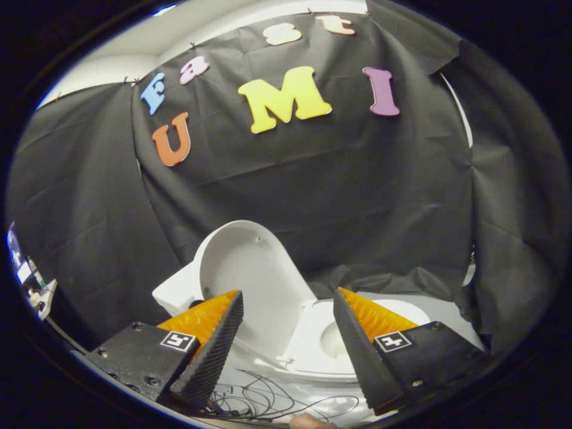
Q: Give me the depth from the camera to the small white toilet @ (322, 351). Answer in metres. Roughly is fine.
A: 0.38 m
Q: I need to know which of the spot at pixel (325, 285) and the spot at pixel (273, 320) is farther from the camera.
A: The spot at pixel (325, 285)
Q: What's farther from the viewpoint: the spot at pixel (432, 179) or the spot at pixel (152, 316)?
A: The spot at pixel (152, 316)
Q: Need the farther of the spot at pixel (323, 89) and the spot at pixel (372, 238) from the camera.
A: The spot at pixel (372, 238)
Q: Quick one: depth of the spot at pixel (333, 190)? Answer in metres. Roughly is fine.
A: 0.90 m
